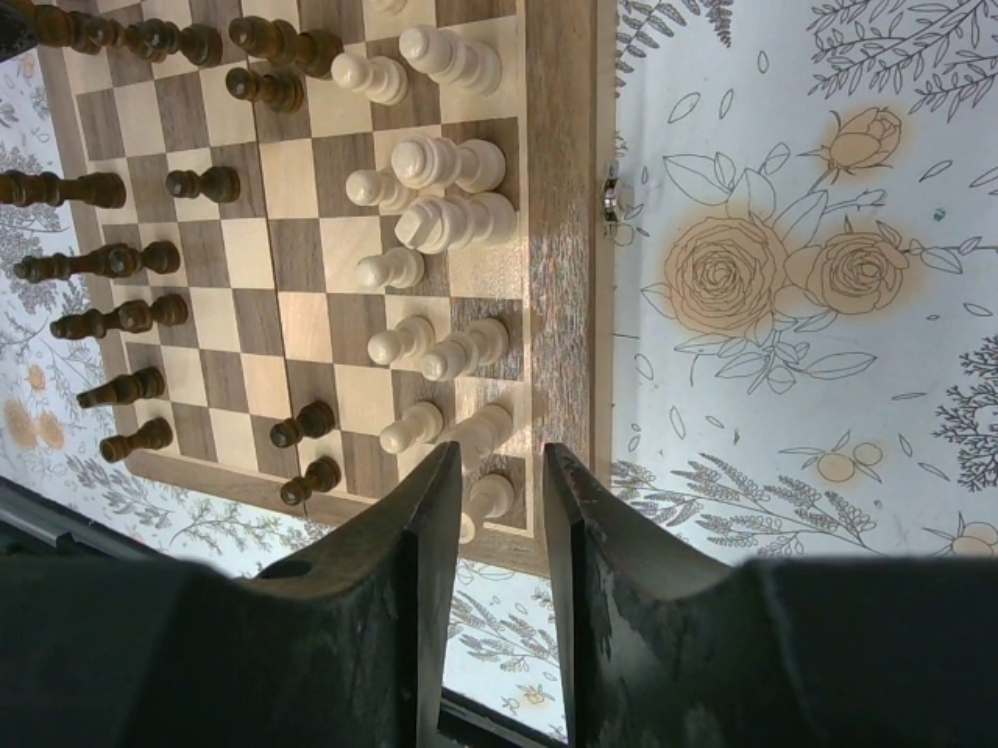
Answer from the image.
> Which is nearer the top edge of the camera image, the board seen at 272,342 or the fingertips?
the board seen at 272,342
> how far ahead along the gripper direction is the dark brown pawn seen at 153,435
10.6 cm
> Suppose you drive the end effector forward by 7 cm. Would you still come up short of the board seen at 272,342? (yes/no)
yes
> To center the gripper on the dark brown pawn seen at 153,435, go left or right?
left
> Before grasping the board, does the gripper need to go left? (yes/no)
yes
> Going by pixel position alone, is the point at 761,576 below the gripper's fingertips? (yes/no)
yes
